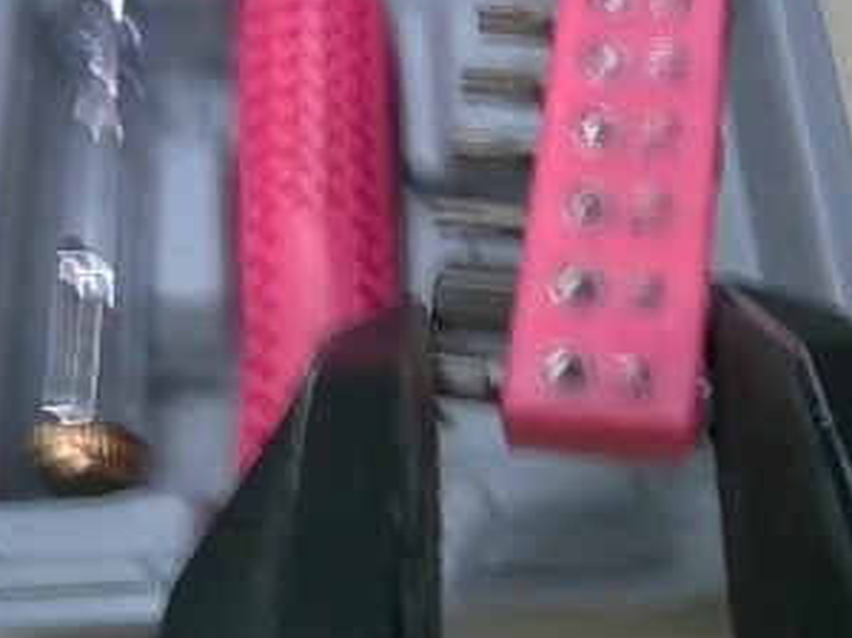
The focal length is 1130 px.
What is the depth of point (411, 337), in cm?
8.6
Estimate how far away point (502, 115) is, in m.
0.13
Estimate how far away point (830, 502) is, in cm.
6.5
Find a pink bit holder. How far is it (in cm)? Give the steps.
Location: (614, 200)
Edge pixels: (528, 195), (715, 213)
Size in pixels = √((715 − 528)² + (213 − 195)²) = 188 px
Actual size ≈ 1.6 cm
Distance = focal length × actual size / size in pixels = 1130 × 1.6 / 188 = 9.6 cm
